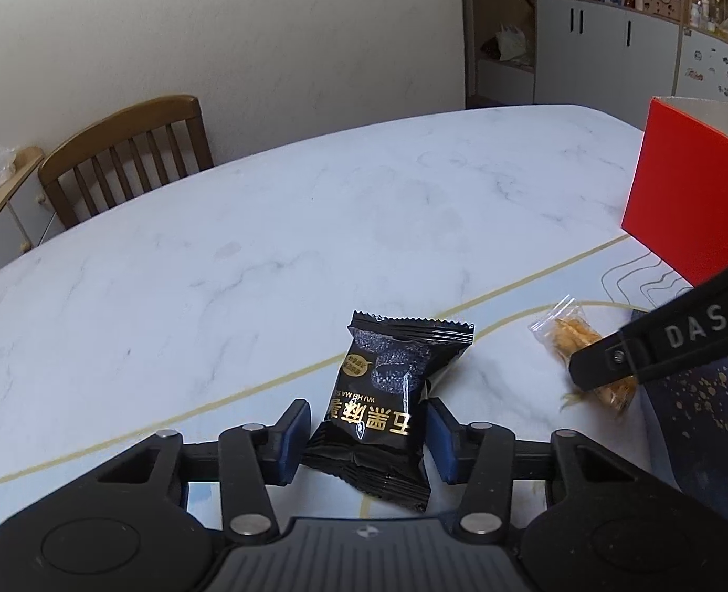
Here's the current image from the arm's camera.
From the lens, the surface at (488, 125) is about 40.9 centimetres away.
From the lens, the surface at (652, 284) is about 20.5 centimetres away.
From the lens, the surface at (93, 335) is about 22.5 centimetres away.
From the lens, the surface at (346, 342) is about 19.9 centimetres away.
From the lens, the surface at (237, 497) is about 6.7 centimetres away.
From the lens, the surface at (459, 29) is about 100.0 centimetres away.
